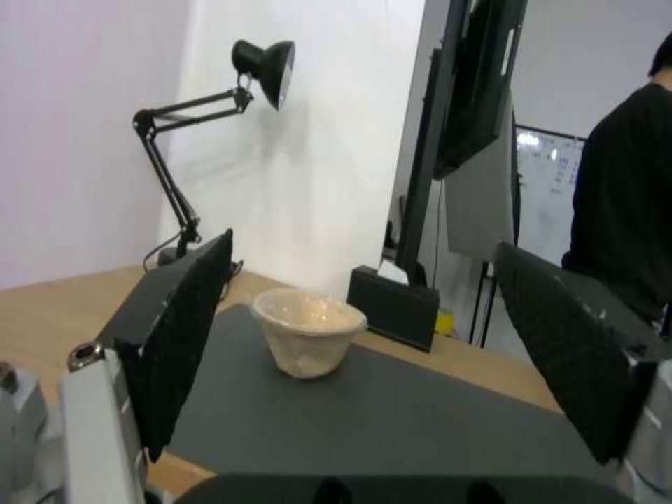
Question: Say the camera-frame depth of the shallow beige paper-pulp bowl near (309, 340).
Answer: 0.45 m

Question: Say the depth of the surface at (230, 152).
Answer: 1.00 m

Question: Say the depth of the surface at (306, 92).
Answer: 0.96 m

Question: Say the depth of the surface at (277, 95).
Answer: 0.79 m

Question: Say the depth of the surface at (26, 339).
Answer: 0.41 m

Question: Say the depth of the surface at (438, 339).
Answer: 0.86 m

